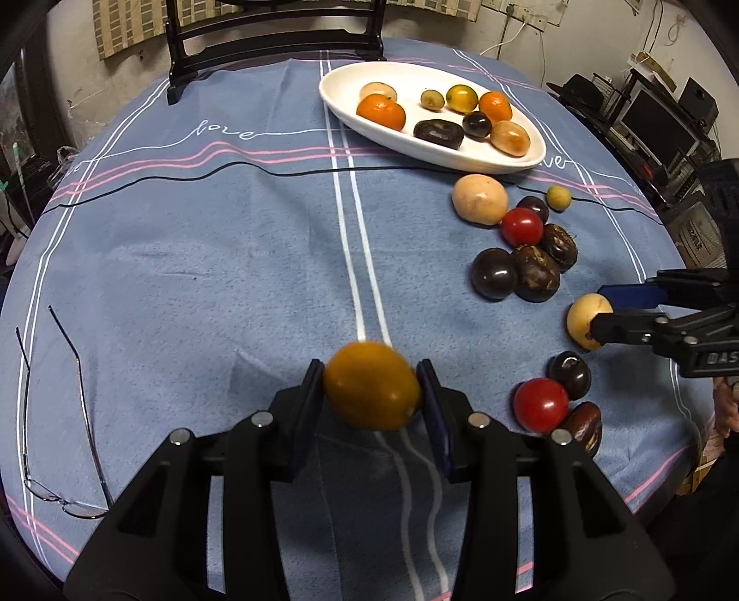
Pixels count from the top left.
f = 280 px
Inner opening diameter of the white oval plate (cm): 24.4
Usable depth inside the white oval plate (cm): 2.8
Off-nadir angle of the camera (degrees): 29
